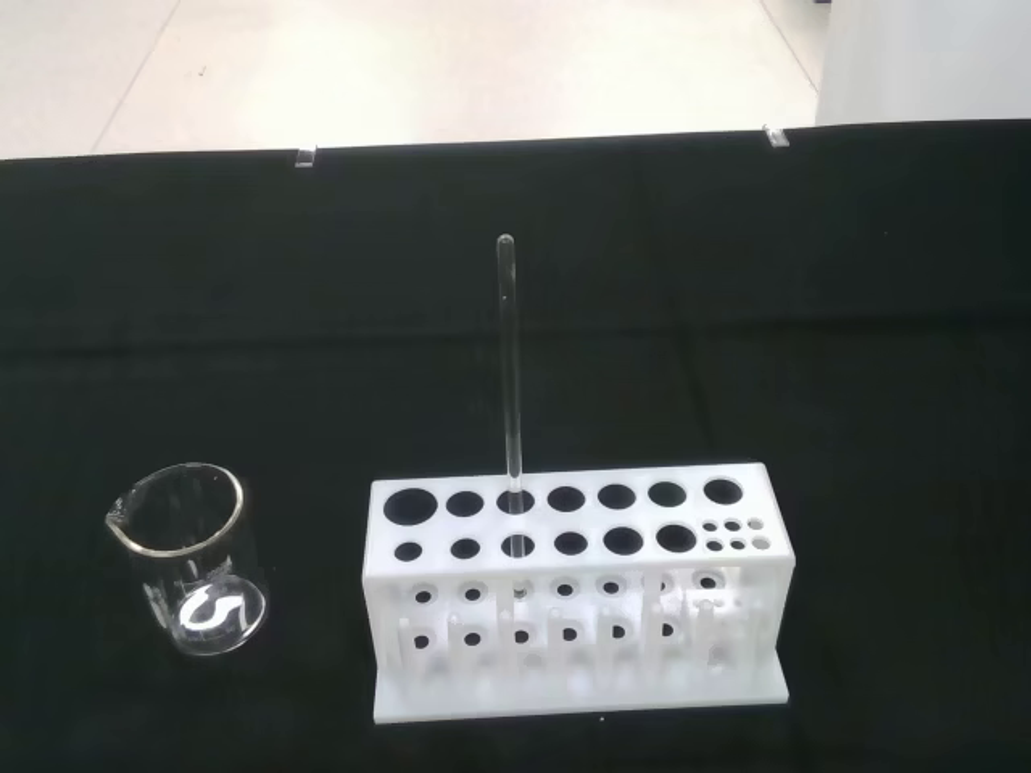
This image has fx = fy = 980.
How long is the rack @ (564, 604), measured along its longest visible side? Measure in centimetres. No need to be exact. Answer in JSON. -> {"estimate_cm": 23}
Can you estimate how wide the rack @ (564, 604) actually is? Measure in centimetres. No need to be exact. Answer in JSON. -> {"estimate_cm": 13}
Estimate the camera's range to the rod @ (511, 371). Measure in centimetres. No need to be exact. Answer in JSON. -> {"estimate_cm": 51}
